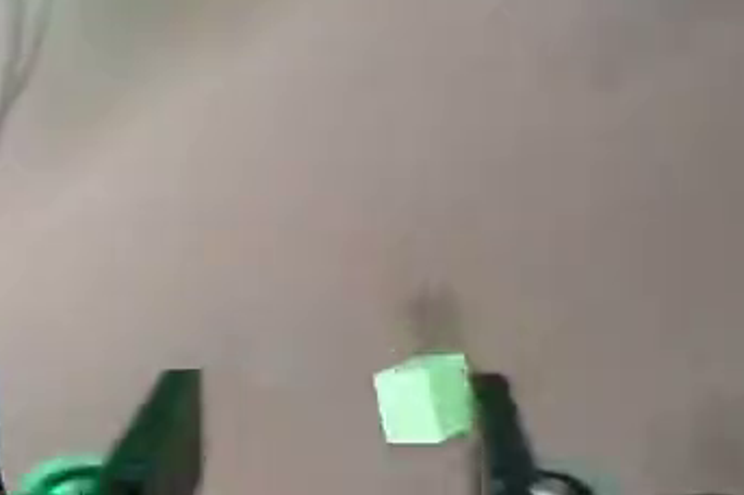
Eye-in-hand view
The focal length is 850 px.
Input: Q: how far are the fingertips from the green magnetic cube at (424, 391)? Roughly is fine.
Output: The green magnetic cube at (424, 391) is 7 cm away.
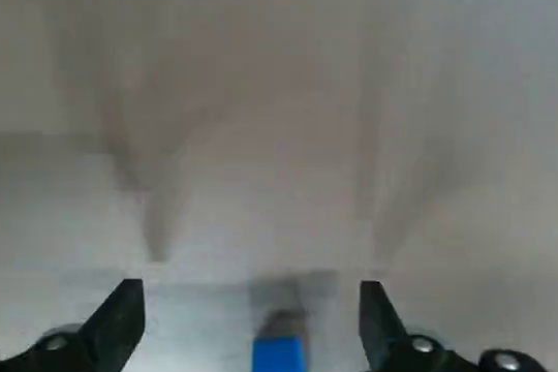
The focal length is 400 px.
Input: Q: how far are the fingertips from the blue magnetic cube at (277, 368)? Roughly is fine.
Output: The blue magnetic cube at (277, 368) is 3 cm away.
